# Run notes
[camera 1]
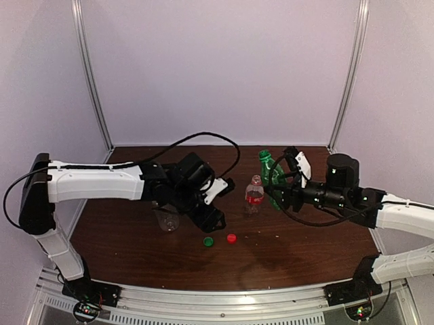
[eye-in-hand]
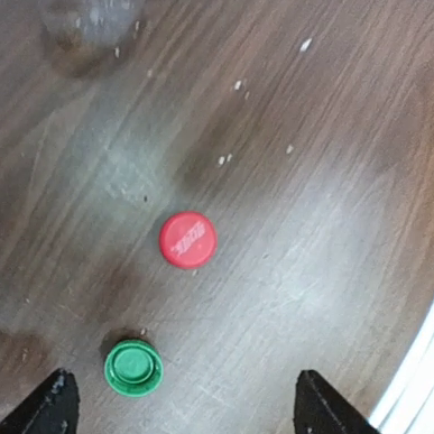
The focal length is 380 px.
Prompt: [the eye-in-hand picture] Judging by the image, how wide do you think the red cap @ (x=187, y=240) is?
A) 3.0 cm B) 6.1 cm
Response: A

